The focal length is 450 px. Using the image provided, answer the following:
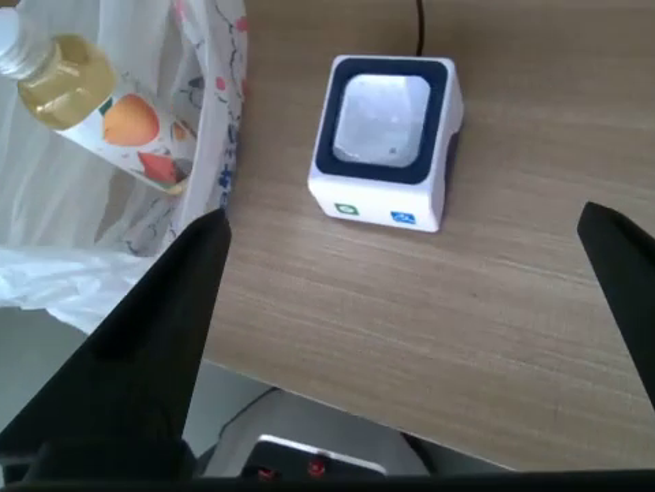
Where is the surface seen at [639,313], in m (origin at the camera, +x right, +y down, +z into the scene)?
(0.068, 0.015, 0.092)

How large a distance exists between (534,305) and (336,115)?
0.678 ft

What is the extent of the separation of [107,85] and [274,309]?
8.29 inches

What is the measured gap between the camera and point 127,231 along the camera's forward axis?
1.479 feet

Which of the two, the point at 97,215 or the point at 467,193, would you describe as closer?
the point at 467,193

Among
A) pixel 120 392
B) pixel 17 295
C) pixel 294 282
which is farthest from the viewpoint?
pixel 294 282

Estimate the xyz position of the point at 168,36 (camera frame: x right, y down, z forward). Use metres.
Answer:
(-0.167, -0.222, 0.485)

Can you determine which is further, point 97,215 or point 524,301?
point 97,215

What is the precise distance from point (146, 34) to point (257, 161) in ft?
0.611

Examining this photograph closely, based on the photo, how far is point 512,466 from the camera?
11.48 inches

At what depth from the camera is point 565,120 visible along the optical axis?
0.352 metres

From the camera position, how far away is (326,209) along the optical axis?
36.4cm

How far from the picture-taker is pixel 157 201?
44.5 cm

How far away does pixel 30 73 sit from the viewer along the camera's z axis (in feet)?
0.986

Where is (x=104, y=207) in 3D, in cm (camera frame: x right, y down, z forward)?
(-21.5, -3.8, 45.2)

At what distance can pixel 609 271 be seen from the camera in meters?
0.104

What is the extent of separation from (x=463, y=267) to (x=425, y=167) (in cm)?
8.7

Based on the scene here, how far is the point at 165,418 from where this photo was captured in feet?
0.279

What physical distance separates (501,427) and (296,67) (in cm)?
37.9

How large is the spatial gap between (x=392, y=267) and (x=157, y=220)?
232mm

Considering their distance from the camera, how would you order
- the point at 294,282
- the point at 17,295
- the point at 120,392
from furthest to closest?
the point at 294,282 → the point at 17,295 → the point at 120,392

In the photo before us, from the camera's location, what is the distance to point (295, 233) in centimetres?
39.9

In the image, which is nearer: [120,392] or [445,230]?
[120,392]
